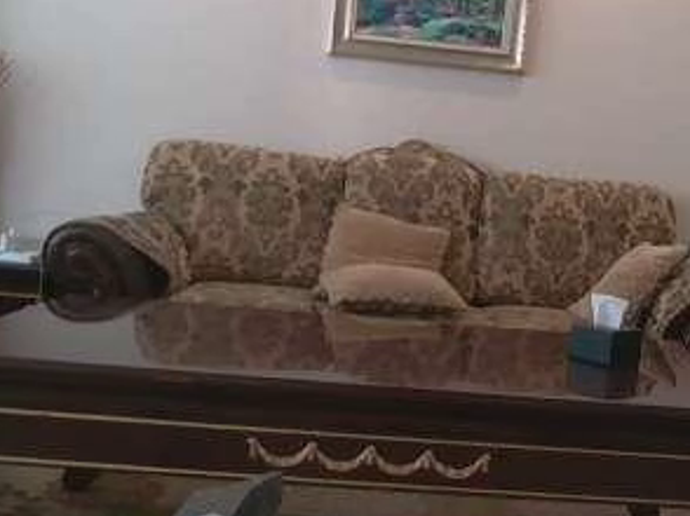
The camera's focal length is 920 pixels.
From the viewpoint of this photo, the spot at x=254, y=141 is 13 ft away.
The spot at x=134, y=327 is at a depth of 7 ft.
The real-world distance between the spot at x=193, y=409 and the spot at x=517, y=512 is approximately 4 ft.
